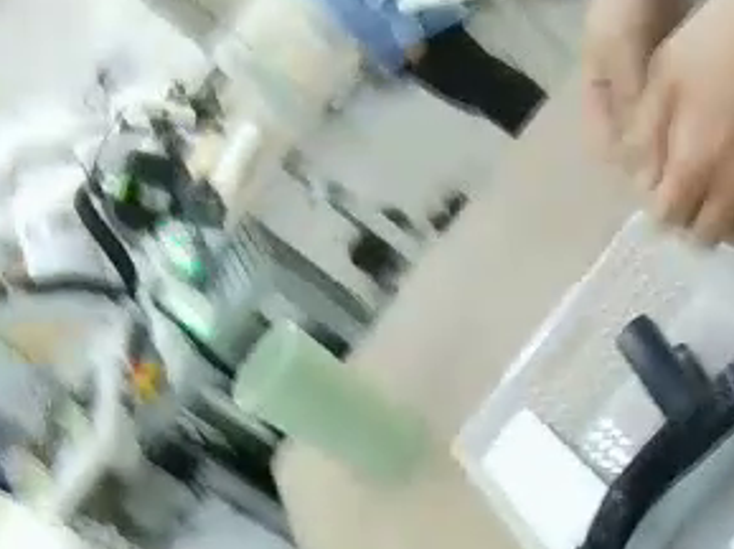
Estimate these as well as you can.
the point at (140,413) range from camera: 2.4 m.
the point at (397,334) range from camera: 1.0 m.
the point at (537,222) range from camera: 0.9 m.
